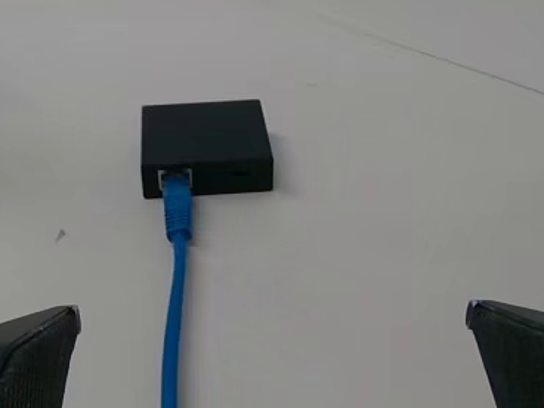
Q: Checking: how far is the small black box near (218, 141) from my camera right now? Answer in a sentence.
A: The camera is separated from the small black box near (218, 141) by 9.7 inches.
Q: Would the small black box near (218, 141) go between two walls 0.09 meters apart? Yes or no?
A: Yes
